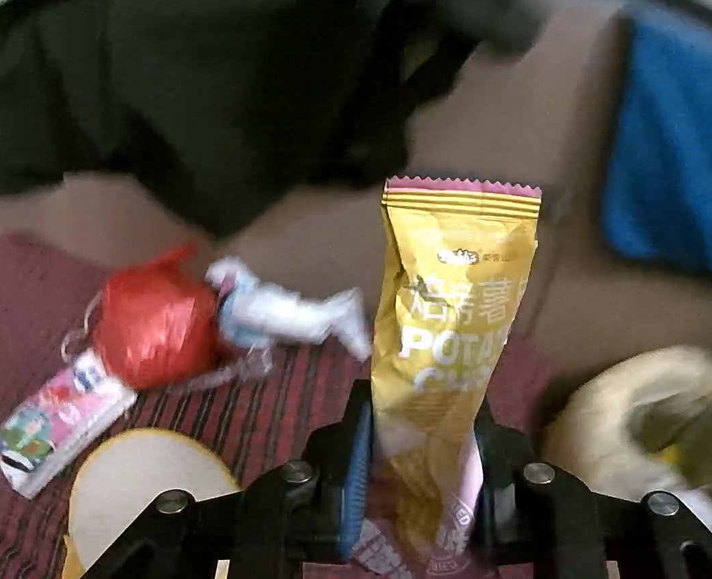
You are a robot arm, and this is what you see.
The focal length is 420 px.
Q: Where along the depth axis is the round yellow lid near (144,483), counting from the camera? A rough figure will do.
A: 0.19 m
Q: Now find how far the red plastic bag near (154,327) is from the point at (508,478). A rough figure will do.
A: 0.21 m
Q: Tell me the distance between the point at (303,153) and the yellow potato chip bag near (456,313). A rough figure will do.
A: 0.17 m
